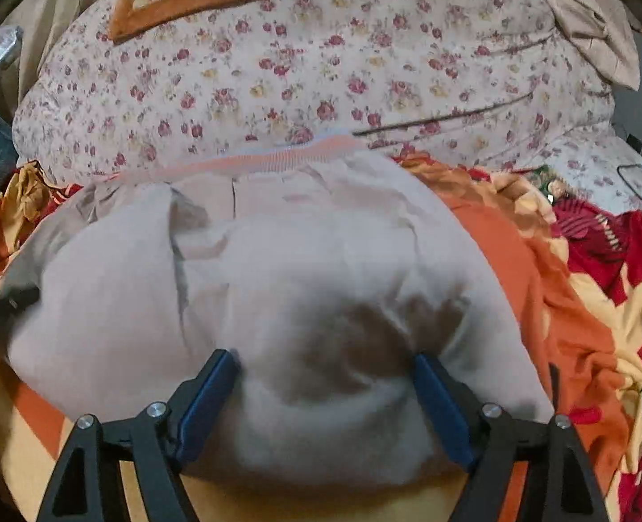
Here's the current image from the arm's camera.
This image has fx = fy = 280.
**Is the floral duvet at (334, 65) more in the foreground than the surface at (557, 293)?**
no

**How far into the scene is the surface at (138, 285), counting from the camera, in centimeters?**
11.1 centimeters

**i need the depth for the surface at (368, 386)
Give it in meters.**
0.099 meters

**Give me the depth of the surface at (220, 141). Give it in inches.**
14.0 inches

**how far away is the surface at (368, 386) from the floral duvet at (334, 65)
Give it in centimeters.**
40.2 centimeters

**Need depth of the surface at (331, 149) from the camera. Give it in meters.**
0.246 meters

